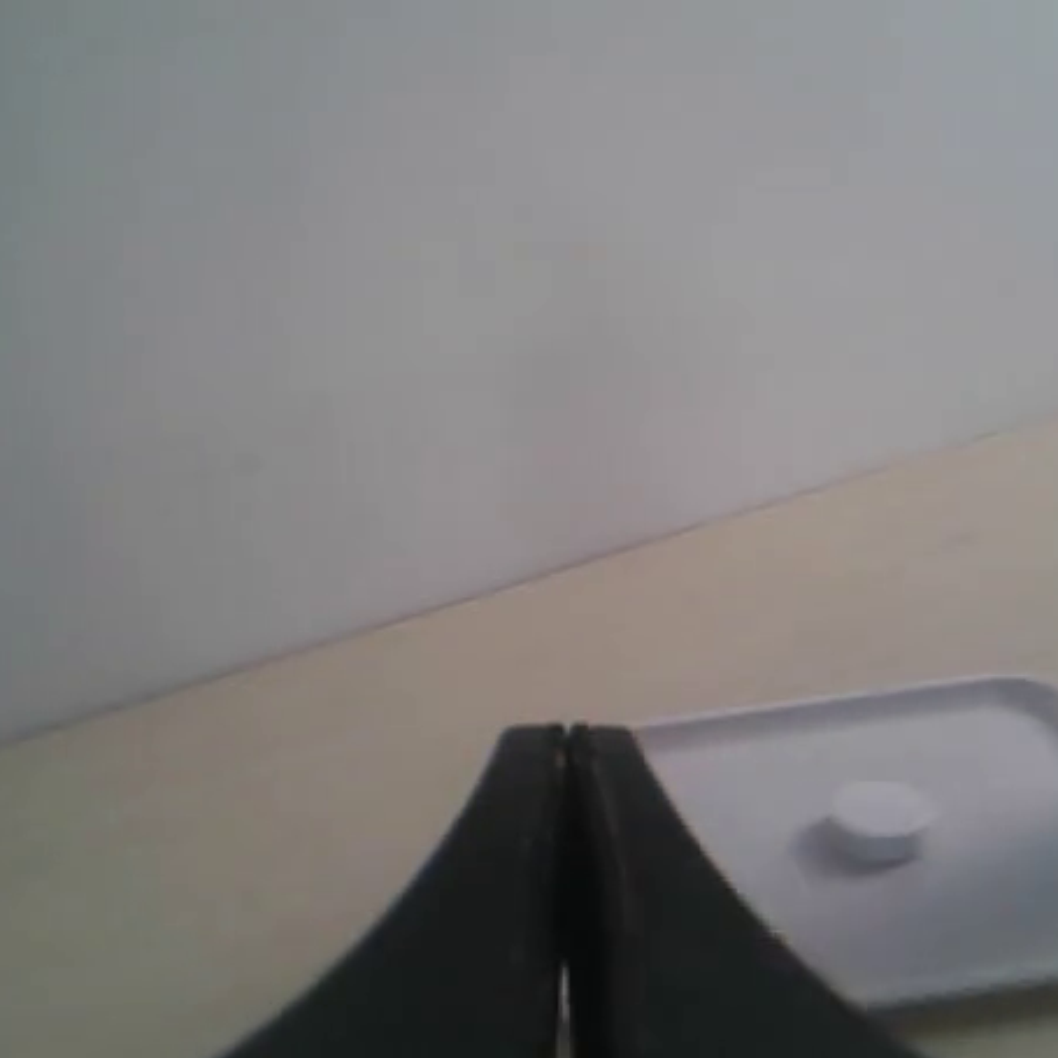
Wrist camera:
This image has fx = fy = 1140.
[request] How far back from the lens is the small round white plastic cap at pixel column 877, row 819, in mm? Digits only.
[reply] 459
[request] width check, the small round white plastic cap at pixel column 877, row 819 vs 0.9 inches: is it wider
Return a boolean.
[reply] true
